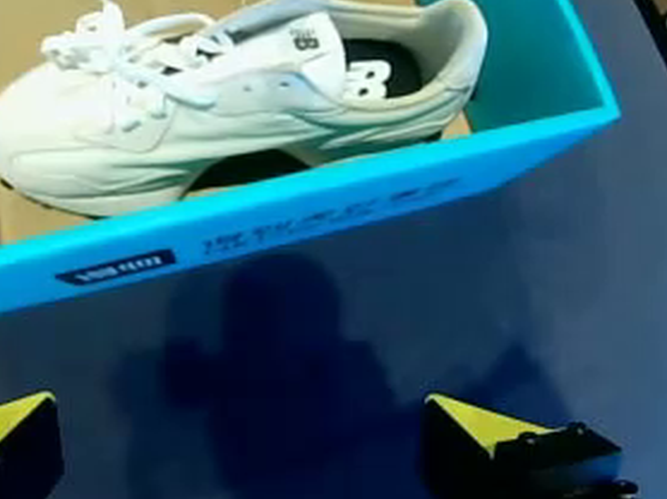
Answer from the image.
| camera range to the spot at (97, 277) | 239 mm |
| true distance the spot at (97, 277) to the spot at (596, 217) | 382 mm |
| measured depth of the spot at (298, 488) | 302 mm |
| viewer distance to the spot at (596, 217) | 393 mm |
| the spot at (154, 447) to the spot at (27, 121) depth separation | 56 mm |
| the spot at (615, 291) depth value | 388 mm |
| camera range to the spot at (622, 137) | 418 mm |
